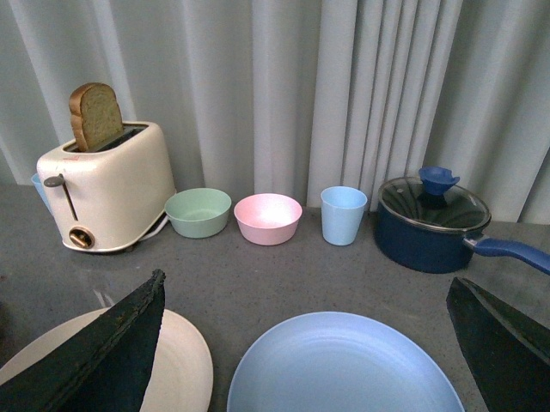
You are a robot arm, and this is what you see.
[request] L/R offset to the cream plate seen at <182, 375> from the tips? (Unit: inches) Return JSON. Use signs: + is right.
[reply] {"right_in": -4.2}
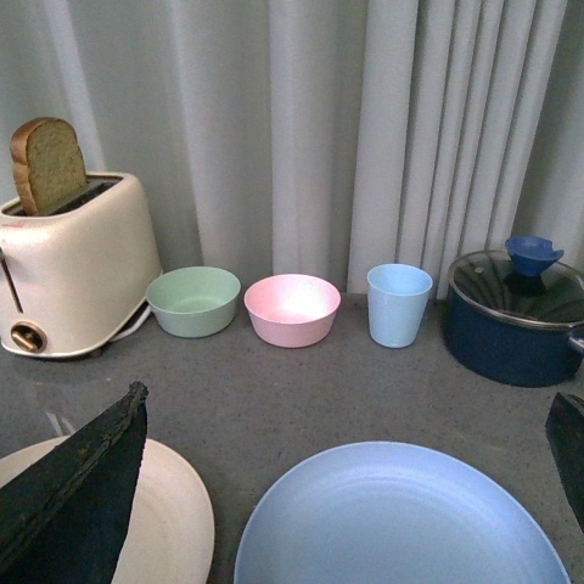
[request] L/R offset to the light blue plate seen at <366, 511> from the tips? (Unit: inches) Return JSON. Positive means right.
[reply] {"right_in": 1.7}
